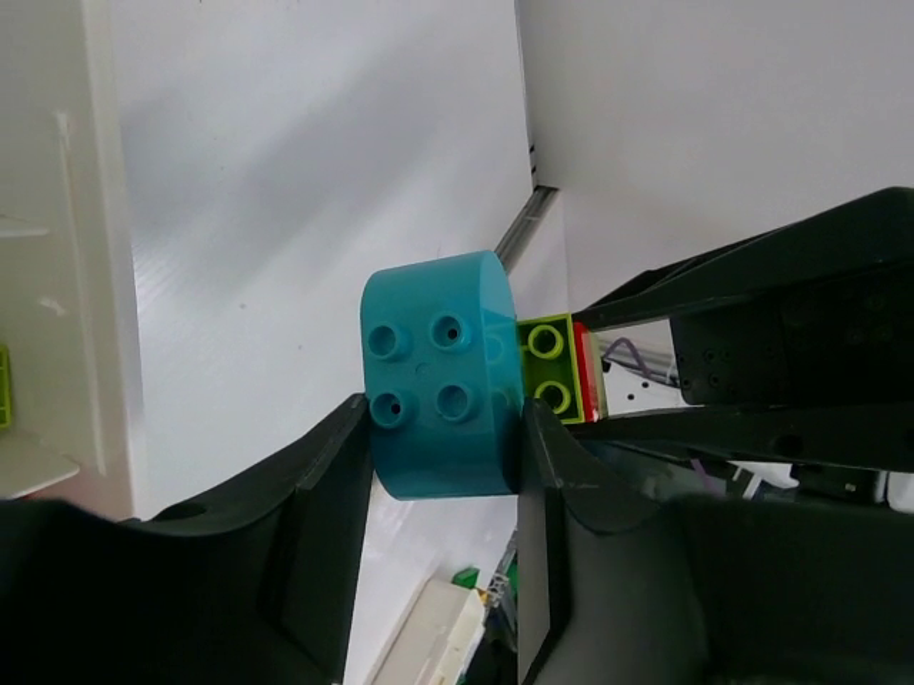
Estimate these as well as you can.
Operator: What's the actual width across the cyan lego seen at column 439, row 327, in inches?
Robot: 1.6in
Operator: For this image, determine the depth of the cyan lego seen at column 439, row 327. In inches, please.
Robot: 5.3in
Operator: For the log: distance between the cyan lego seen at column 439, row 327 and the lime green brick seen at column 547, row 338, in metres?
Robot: 0.058m
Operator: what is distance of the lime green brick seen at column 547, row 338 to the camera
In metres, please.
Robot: 0.181m
